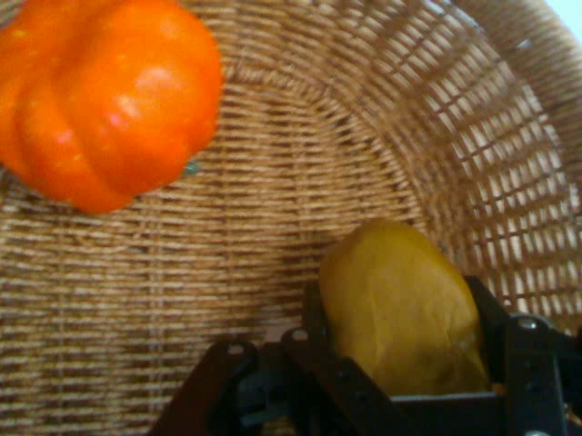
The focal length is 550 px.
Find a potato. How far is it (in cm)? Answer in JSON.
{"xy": [398, 304], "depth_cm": 15.7}
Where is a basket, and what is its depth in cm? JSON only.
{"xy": [429, 113], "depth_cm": 23.1}
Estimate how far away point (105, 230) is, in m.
0.213
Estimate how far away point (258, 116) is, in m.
0.235
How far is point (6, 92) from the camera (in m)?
0.162
